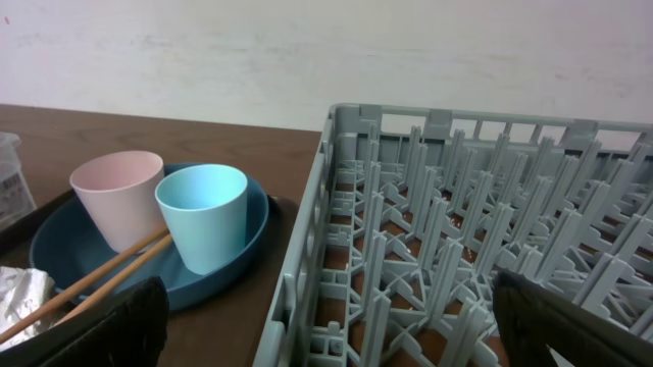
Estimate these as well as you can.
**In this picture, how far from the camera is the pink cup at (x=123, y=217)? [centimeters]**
29.4cm

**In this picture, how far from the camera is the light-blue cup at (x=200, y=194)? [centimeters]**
31.4cm

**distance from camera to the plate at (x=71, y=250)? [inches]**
12.0in

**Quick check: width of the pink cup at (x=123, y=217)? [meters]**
0.073m

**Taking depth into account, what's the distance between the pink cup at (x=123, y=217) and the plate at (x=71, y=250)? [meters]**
0.066m

